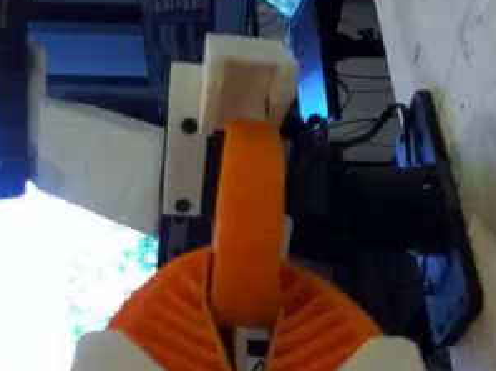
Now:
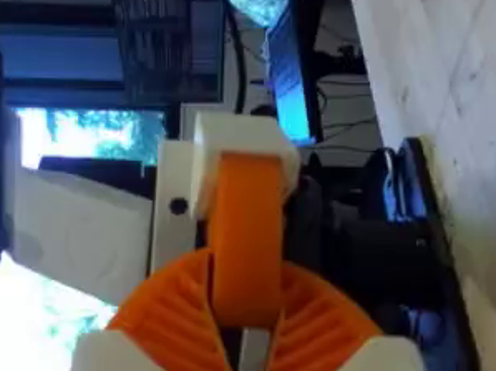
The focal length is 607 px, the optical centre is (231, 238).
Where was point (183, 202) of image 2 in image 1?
[193, 123]
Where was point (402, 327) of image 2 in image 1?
[410, 272]
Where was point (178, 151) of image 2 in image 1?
[188, 74]
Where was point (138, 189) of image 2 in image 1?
[152, 120]
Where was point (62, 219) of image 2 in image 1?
[79, 144]
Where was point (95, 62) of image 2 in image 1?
[121, 58]
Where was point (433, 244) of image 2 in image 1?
[441, 188]
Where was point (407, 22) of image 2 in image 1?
out of view
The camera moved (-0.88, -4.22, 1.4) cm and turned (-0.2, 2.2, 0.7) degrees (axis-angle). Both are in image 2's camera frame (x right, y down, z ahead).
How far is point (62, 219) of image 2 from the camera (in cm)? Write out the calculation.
Same point in image 1: (79, 144)
Lens distortion: small
With the camera's turn undone = (79, 144) rotated by (0.2, -2.2, -0.7) degrees = (53, 143)
Disparity in y = 143 - 219 = -76 px
Pixels from centre = 143 - 238 = -95 px
Depth = (focal length * move down - pixels from centre * move ahead) / disparity = (607 * (-4.22) - (-95) * 1.4) / (-76) = (-2561.54 - (-133)) / (-76) = -2428.54 / (-76) = 32.0 cm
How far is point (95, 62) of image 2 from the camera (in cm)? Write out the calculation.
Same point in image 1: (121, 58)
Lens distortion: small
With the camera's turn undone = (121, 58) rotated by (0.2, -2.2, -0.7) degrees = (94, 56)
Disparity in y = 56 - 62 = -6 px, too small to triangulate
Depth by eye ~ 370.3 cm
